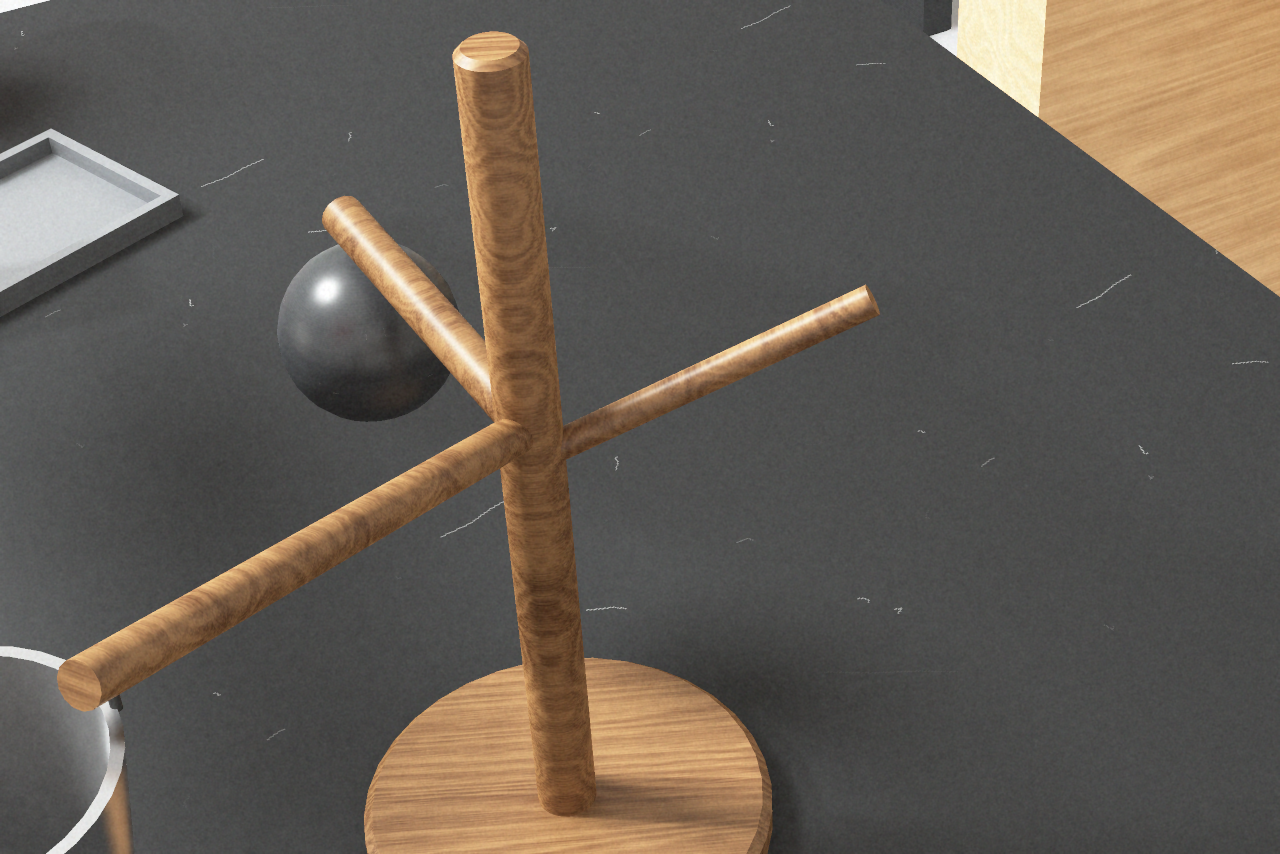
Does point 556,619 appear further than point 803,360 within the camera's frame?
No

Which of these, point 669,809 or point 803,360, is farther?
point 803,360

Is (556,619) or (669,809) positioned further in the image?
(669,809)

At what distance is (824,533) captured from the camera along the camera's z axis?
2.664 feet

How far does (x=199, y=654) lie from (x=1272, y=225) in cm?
164.7

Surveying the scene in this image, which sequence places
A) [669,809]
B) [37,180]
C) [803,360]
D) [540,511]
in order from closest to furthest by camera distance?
[540,511], [669,809], [803,360], [37,180]

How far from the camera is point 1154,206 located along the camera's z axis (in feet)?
3.190

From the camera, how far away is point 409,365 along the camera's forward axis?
66.8 centimetres

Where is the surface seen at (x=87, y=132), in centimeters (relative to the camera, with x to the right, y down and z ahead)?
(-26.7, -14.3, 107.1)

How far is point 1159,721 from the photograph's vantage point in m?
0.730

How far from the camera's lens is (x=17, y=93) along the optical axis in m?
1.105

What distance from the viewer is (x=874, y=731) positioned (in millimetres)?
733

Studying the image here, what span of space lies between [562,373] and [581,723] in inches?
9.97

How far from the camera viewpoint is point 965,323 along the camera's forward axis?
0.911m

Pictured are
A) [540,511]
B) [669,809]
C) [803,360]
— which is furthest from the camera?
[803,360]

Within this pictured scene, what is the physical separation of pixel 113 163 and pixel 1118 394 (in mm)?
472

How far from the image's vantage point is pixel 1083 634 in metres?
0.764

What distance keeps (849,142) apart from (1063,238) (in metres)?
0.123

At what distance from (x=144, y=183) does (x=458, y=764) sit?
0.406m

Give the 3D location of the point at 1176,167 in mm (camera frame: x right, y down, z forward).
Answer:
(506, -245, 2088)

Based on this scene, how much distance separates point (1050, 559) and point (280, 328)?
0.293 meters

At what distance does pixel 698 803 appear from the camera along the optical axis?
2.274ft

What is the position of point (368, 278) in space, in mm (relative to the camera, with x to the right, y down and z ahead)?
(-80, -44, 655)
